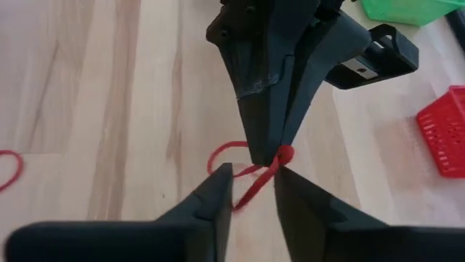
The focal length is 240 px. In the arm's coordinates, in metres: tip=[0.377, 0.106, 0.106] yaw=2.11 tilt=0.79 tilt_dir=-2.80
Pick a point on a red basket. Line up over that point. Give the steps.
Red basket: at (441, 117)
Going straight down, the gripper lands at: (256, 172)
Gap right in the image ~ 0.268 m
Gap up in the image ~ 0.104 m
Image right, in the arm's axes = (cos(yaw), sin(yaw)) = (cos(2.11), sin(2.11)) = (-0.513, 0.858)
Image up, in the arm's axes = (-sin(yaw), cos(yaw)) = (-0.858, -0.513)
Move = gap right * image right + gap up * image up = 0.268 * (-0.513, 0.858) + 0.104 * (-0.858, -0.513) = (-0.227, 0.177) m
Target = tip + move = (0.377, 0.106) + (-0.227, 0.177) = (0.150, 0.283) m
Distance to move = sqrt((-0.227)**2 + 0.177**2) = 0.288 m
Lined up already (within 0.02 m)? 0.288 >= 0.02, so no
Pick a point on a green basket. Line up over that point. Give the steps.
Green basket: at (412, 12)
Going straight down, the gripper lands at: (256, 172)
Gap right in the image ~ 0.290 m
Gap up in the image ~ 0.289 m
Image right, in the arm's axes = (cos(yaw), sin(yaw)) = (cos(2.11), sin(2.11)) = (-0.513, 0.858)
Image up, in the arm's axes = (-sin(yaw), cos(yaw)) = (-0.858, -0.513)
Move = gap right * image right + gap up * image up = 0.290 * (-0.513, 0.858) + 0.289 * (-0.858, -0.513) = (-0.397, 0.101) m
Target = tip + move = (0.377, 0.106) + (-0.397, 0.101) = (-0.020, 0.207) m
Distance to move = sqrt((-0.397)**2 + 0.101**2) = 0.410 m
Lined up already (within 0.02 m)? 0.410 >= 0.02, so no
